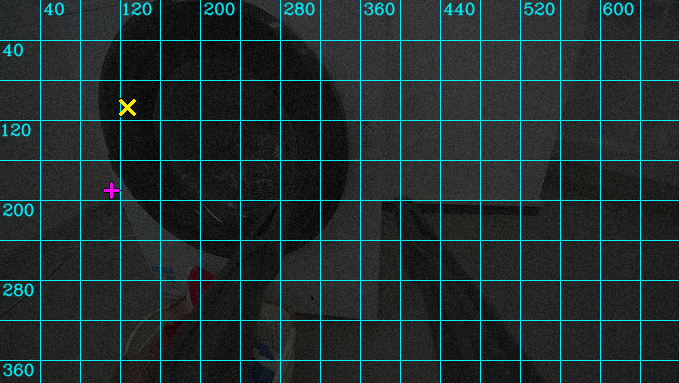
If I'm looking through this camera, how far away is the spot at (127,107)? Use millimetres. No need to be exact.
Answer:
485
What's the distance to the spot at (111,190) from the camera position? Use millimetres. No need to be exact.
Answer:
1290
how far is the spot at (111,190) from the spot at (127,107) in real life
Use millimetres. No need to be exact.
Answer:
1100
